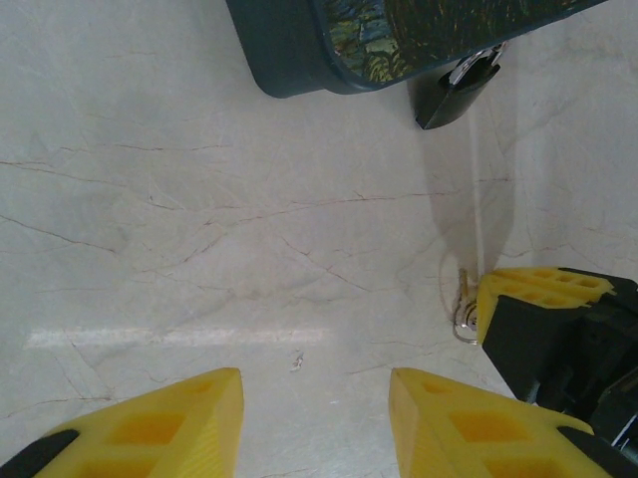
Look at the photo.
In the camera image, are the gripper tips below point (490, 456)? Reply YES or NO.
NO.
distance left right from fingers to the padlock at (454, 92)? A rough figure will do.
It comes to 6 centimetres to the right.
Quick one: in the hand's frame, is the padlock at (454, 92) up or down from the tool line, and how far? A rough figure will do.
Move 6 centimetres up.
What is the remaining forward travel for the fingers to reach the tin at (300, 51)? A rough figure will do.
That'd be 5 centimetres.
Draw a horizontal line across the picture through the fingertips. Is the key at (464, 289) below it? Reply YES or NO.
NO.
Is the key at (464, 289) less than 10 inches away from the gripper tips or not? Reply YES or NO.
YES
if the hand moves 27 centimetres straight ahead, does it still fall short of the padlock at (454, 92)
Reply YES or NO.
NO
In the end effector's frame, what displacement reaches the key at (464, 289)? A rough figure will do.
Move 9 centimetres to the right, 6 centimetres down and 13 centimetres forward.
